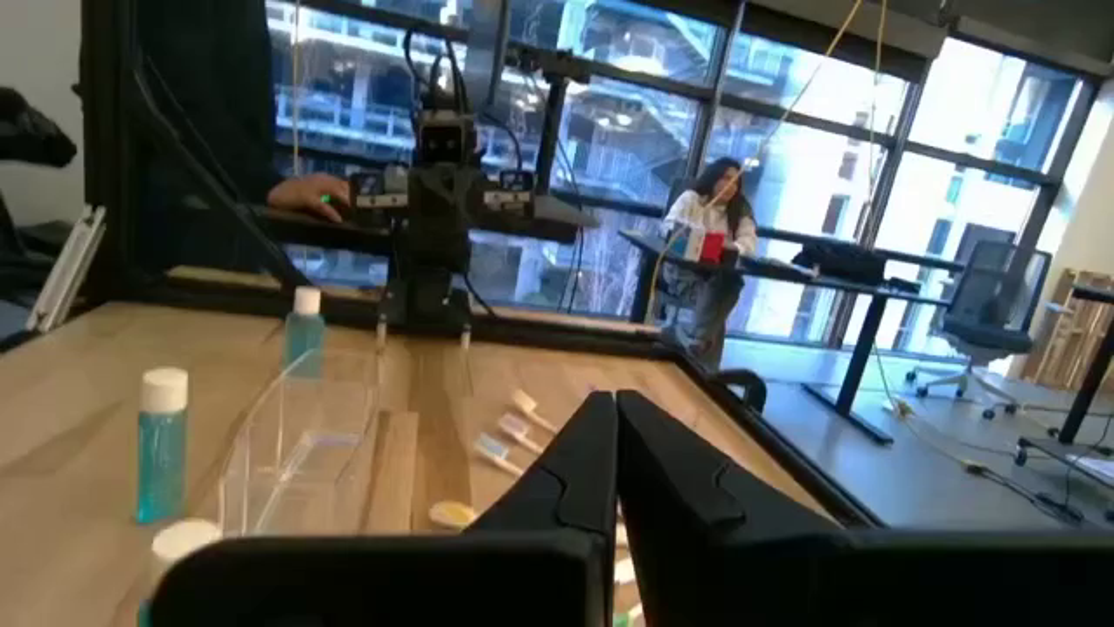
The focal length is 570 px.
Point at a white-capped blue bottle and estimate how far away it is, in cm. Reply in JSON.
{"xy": [164, 397], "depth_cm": 32.4}
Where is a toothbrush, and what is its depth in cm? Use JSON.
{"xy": [512, 427], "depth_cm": 52.7}
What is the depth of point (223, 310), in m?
0.681
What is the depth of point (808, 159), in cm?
388.6
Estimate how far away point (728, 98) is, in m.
3.703
